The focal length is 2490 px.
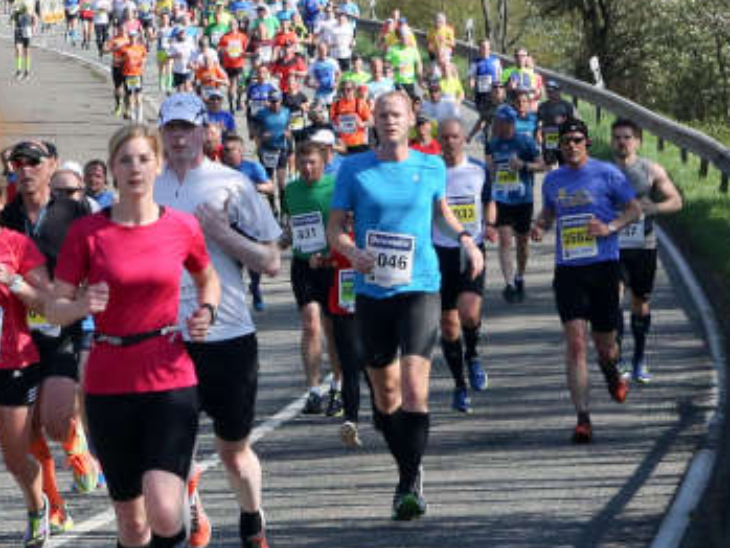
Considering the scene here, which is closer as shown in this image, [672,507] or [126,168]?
[126,168]

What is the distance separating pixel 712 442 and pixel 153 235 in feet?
22.2

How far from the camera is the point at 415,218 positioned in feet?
42.4

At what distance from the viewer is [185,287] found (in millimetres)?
10754

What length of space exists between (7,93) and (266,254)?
5413 centimetres

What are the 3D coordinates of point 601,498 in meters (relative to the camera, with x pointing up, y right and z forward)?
(-1.19, 1.24, 13.28)

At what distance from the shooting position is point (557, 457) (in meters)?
15.1

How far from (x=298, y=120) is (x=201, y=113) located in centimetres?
2340

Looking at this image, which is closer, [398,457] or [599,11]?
[398,457]

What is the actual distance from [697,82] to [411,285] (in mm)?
42214

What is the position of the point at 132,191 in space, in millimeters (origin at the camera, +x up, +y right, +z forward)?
(309, -868, 9264)

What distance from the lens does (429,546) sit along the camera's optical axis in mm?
11875

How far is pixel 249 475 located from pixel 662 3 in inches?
1813

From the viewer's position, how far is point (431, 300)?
12.9m

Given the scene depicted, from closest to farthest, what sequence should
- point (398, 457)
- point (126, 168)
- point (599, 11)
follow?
1. point (126, 168)
2. point (398, 457)
3. point (599, 11)

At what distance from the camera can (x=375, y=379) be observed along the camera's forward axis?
1326 cm

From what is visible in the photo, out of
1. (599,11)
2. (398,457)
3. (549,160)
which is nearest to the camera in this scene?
(398,457)

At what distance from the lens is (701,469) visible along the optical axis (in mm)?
14184

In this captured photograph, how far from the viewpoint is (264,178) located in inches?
1020

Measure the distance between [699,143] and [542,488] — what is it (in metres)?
20.2

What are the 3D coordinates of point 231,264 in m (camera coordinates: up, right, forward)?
(0.04, -0.59, 10.86)

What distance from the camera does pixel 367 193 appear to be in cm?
1303
